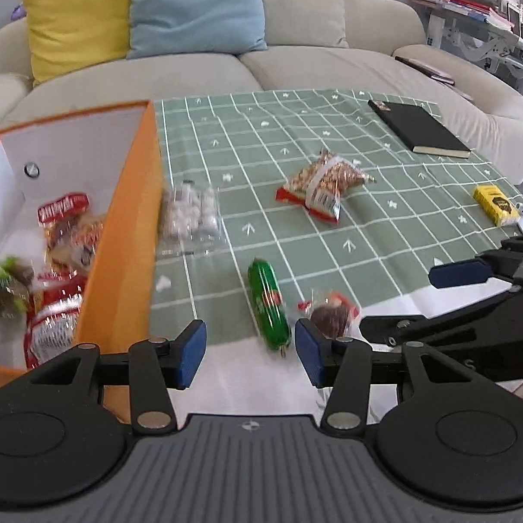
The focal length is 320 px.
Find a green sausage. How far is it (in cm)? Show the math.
Pixel: (268, 303)
Endpoints: (253, 309), (281, 301)
Size in pixels = sqrt((281 - 253)**2 + (309 - 301)**2) = 29 px
Real size ~ 2.4 cm
Depth = focal length * real size / size in pixels = 320 * 2.4 / 29 = 26.5 cm
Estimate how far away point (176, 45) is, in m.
0.812
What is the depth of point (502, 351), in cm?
8.8
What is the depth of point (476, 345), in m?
0.095
